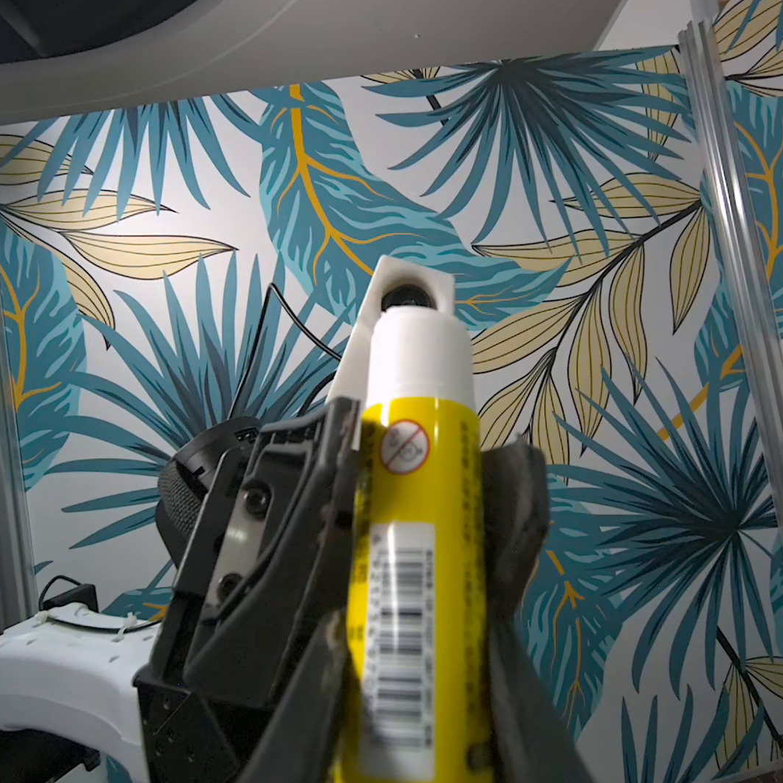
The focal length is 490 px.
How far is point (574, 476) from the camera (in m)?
0.677
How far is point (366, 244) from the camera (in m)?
0.656
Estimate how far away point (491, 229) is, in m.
0.677
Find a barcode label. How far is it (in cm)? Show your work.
Position in the image: (396, 682)
Endpoints: (365, 651), (434, 653)
Apparent span = √((434 - 365)² + (653 - 651)²) = 69 px
Physical span ≈ 1.0 cm
Distance from the camera = focal length × physical span / apparent span = 490 × 1.0 / 69 = 7.1 cm
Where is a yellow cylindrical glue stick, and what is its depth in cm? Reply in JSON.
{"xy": [416, 737], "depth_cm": 6.8}
